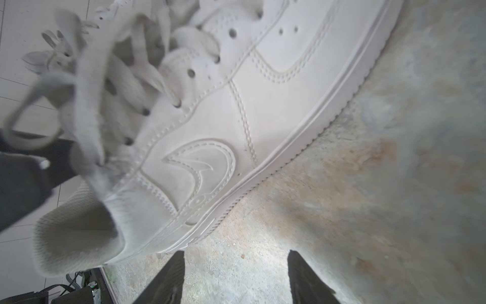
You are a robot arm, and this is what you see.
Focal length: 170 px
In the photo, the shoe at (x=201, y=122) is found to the left of the gripper.
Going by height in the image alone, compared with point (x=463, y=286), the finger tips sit higher.
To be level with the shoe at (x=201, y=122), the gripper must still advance 25 mm.
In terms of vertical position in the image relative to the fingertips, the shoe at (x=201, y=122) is further up.
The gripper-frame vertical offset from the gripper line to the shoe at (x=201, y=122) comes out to 65 mm up.
